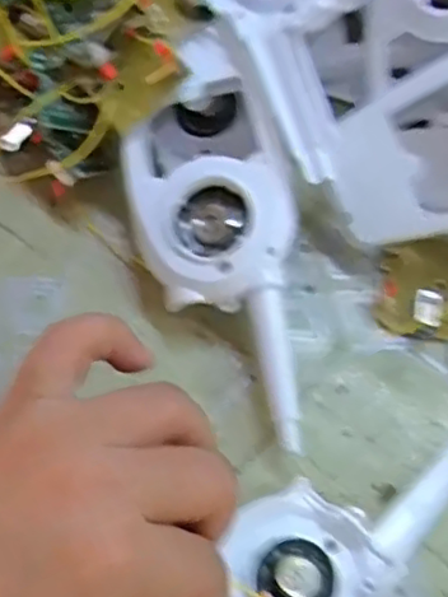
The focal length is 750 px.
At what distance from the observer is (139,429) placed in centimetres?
20.8

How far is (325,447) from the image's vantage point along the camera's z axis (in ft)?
0.924

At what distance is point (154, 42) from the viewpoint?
300 millimetres

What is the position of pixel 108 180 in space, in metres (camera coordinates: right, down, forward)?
(-0.049, -0.049, 0.319)

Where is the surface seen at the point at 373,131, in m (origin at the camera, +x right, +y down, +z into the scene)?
(0.053, -0.060, 0.294)

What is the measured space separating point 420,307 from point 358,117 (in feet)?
0.246

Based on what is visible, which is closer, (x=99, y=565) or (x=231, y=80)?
(x=99, y=565)

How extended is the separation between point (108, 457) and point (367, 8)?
0.638 feet

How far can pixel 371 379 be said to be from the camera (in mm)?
296

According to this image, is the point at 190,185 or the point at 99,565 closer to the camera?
the point at 99,565

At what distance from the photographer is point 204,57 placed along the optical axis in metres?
0.295

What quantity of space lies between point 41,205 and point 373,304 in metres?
0.143

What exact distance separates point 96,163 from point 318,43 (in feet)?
0.325

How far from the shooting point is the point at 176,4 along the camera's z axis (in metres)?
0.303

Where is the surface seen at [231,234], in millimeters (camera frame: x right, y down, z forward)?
(2, -23, 285)

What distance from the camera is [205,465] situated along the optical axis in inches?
8.37

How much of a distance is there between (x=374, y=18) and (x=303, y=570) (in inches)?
7.81

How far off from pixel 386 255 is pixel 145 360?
12.3 centimetres

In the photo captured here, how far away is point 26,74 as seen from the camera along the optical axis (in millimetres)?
310

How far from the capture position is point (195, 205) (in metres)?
0.288
